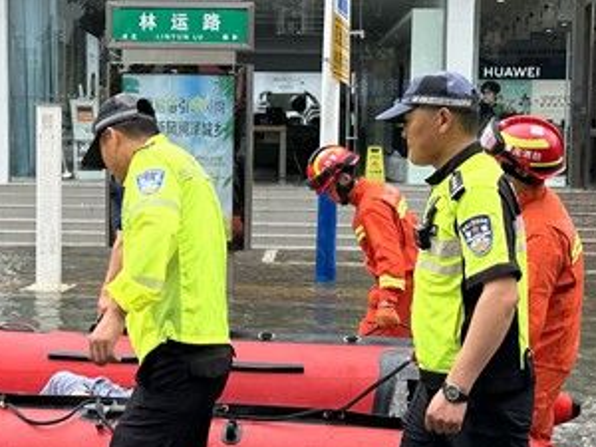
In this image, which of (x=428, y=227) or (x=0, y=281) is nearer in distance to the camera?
(x=428, y=227)

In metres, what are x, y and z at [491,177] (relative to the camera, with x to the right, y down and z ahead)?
(0.58, -0.14, 3.51)

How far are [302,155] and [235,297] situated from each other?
7580 mm

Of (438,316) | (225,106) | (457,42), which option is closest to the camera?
(438,316)

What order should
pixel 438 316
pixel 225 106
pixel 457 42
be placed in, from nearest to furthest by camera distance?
pixel 438 316, pixel 225 106, pixel 457 42

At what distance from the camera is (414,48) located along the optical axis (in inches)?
682

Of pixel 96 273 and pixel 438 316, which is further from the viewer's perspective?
pixel 96 273

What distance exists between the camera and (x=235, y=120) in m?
11.3

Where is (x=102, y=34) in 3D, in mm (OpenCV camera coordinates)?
(-3057, -2948, 17929)

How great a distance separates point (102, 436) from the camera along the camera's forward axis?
14.8ft

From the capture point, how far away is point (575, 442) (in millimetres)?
6051

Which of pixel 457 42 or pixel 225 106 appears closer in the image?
pixel 225 106

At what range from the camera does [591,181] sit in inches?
681

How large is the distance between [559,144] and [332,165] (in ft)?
6.58

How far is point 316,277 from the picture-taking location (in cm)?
1179

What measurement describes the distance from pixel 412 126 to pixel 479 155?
23cm

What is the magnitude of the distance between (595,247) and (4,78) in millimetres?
8636

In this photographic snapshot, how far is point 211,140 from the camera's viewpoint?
1130 centimetres

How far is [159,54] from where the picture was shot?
36.4 ft

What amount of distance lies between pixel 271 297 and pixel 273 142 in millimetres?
7589

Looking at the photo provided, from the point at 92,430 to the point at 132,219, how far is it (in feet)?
4.44

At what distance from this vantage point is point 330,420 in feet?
15.7

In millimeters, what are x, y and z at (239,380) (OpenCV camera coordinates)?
(-281, 748, 5530)
